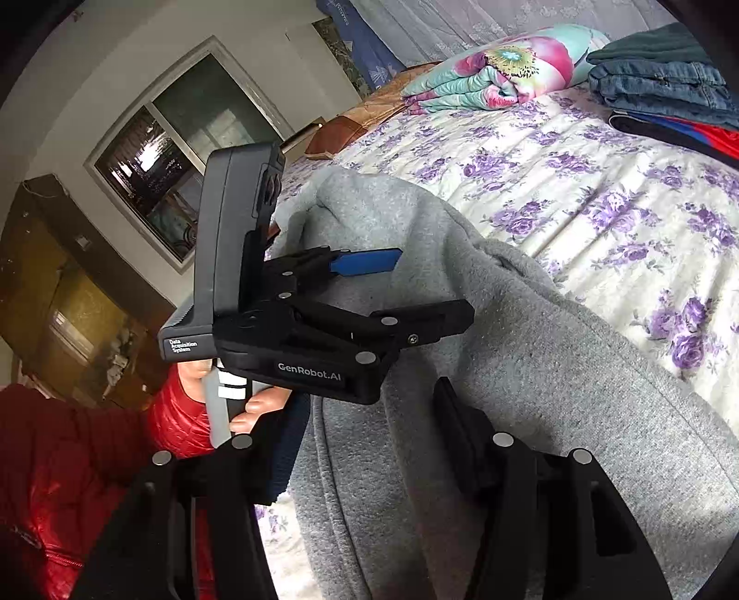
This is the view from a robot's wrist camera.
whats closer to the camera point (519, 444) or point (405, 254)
point (519, 444)
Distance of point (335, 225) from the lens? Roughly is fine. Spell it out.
twenty-six centimetres
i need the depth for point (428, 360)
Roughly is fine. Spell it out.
fourteen centimetres
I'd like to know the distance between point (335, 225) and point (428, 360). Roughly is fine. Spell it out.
seventeen centimetres
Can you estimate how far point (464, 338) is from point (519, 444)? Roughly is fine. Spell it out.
seven centimetres
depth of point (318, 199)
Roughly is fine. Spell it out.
twenty-seven centimetres
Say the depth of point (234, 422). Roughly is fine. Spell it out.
seventeen centimetres
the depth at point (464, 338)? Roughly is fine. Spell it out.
fourteen centimetres
